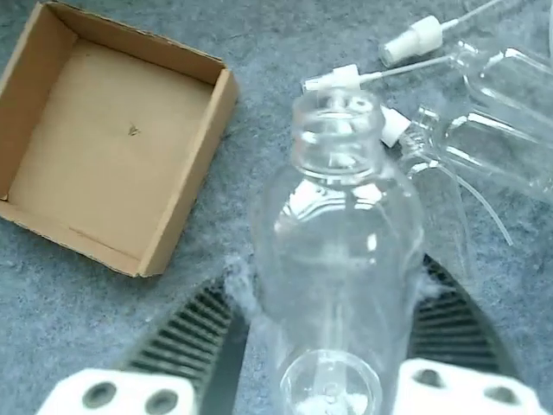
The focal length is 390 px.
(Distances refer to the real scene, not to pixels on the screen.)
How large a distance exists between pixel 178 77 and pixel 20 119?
0.122m

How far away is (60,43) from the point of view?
30.4cm

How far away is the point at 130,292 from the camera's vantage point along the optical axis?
292 millimetres

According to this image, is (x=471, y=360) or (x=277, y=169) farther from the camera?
(x=277, y=169)

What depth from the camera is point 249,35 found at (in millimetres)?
308

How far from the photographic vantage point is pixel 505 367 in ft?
0.261

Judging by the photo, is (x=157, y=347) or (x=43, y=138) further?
(x=43, y=138)

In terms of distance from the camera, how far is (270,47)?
1.002 ft

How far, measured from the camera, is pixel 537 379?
26.0cm

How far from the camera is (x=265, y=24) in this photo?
1.009ft

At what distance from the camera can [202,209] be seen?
0.969ft

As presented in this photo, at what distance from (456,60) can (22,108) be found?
32.7cm

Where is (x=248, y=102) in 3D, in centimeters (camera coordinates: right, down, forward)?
(-2.1, -8.1, 30.2)

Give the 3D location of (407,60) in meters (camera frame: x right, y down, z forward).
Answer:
(0.099, -0.110, 0.294)

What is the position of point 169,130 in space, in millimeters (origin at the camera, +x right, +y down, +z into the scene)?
(-82, -59, 302)

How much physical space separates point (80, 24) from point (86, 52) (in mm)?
25

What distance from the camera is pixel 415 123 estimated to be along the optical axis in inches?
11.40

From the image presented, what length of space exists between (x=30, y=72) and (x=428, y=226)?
312 millimetres

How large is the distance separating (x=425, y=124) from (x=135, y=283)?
24.6 centimetres

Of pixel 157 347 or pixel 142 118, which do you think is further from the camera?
pixel 142 118
